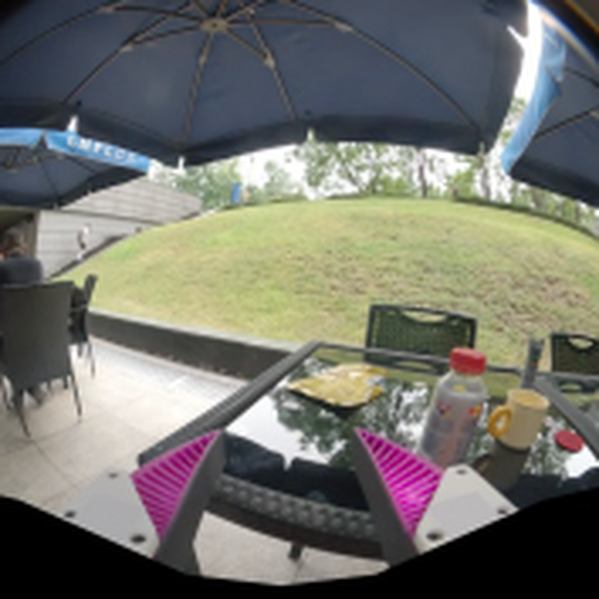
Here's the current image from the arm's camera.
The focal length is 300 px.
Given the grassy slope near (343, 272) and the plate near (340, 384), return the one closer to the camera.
the plate
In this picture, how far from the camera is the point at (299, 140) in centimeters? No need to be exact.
around 196 centimetres
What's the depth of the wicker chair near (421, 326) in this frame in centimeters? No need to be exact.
around 117 centimetres
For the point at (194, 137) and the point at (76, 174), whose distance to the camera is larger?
the point at (76, 174)
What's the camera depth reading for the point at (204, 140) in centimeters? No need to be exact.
around 224 centimetres
